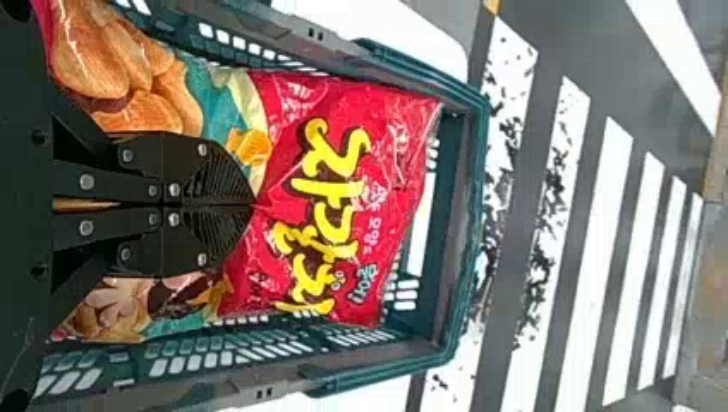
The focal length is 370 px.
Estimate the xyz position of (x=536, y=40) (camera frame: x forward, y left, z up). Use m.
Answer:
(1.967, -0.917, 0.874)

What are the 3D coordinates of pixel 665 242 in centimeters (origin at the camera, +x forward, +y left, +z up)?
(382.0, -311.9, -40.2)

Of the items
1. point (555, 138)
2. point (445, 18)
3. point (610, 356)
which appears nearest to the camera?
point (445, 18)

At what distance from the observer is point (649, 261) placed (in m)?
3.562

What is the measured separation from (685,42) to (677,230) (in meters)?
1.953

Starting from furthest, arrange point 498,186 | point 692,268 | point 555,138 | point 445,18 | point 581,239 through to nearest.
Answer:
point 692,268 → point 581,239 → point 555,138 → point 498,186 → point 445,18

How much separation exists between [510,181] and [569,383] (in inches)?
69.23

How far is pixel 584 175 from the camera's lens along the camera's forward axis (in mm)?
2486

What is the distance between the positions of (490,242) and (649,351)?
3.356 meters

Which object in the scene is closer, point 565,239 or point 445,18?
point 445,18

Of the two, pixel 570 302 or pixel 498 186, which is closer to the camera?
pixel 498 186

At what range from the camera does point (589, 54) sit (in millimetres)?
2367

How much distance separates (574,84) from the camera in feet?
7.445

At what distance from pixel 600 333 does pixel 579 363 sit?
377 mm

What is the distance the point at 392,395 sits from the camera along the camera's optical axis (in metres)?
0.471

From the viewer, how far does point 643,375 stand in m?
3.807

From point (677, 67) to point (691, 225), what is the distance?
2046 mm

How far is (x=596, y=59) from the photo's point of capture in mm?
2431

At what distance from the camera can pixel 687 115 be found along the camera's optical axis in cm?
385.8

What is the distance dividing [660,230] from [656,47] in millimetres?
1757

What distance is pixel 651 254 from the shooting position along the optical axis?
3567 mm

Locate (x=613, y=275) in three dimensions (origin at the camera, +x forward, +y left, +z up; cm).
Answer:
(300.8, -203.3, -58.2)

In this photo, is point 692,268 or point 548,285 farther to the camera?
point 692,268
